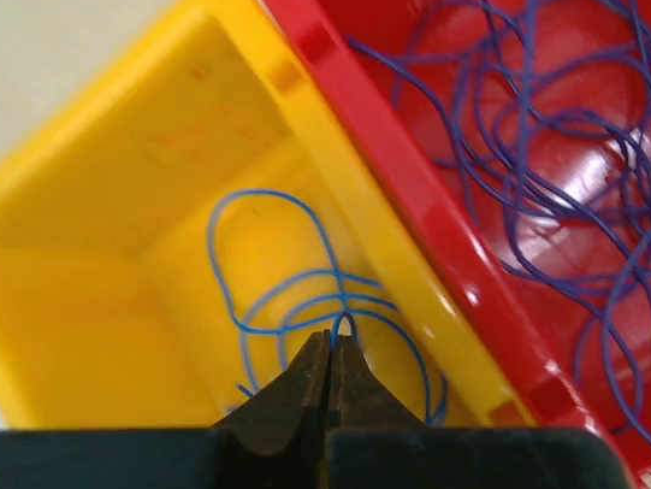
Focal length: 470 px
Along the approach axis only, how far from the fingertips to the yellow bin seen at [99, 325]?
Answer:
0.012 metres.
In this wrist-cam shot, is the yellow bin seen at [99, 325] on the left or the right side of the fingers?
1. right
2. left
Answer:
2. left
